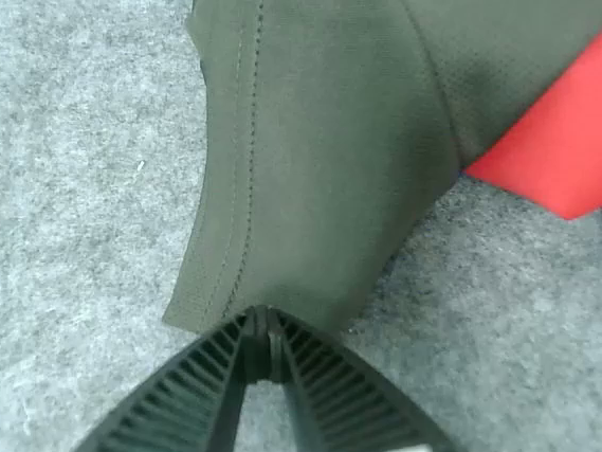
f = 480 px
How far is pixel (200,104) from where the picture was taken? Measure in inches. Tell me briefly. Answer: Maybe 7.1 inches.
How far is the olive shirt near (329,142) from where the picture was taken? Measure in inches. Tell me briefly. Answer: Maybe 6.0 inches.
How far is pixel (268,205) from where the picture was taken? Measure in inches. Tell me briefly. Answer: Maybe 6.4 inches.
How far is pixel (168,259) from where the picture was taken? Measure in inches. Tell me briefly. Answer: Maybe 6.7 inches.
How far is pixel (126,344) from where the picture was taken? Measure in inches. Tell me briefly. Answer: Maybe 6.5 inches.
